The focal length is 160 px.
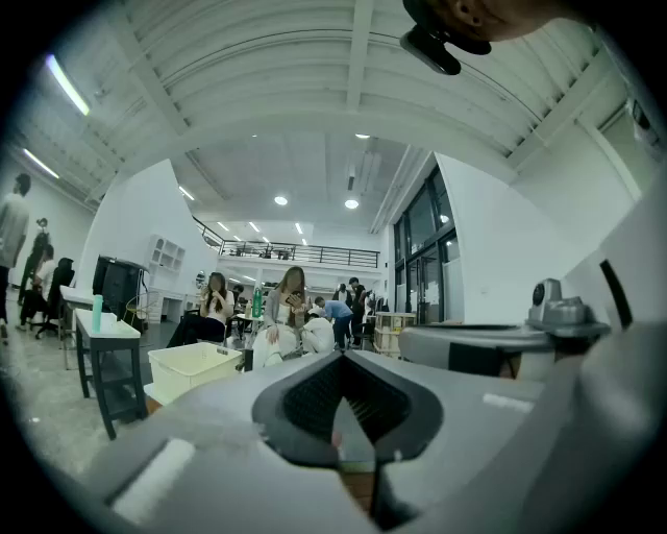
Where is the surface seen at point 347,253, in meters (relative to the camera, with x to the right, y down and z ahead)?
(0.416, -0.740, 6.468)

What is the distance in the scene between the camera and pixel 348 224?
22.194ft

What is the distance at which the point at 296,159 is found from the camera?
4.37m

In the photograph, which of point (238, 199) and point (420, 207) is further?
point (238, 199)

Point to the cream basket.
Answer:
(192, 365)

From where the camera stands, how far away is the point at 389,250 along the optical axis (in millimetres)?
5468

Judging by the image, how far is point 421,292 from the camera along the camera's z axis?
3.57 meters

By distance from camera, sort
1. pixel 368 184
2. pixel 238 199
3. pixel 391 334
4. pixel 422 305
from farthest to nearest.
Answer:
pixel 238 199 > pixel 368 184 > pixel 422 305 > pixel 391 334

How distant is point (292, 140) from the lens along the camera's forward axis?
3736mm

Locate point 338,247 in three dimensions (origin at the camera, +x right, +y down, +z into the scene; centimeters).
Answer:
(2.7, -101.2, 653.3)

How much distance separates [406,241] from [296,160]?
4.42 m

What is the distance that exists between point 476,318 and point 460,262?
1.23 meters

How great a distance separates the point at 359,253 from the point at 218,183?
21.416 ft

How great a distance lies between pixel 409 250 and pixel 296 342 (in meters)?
4.30

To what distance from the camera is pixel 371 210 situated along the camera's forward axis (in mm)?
6023

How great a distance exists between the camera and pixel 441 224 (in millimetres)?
3118

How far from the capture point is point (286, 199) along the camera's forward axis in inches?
215.94

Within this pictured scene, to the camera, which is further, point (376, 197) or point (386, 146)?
point (376, 197)
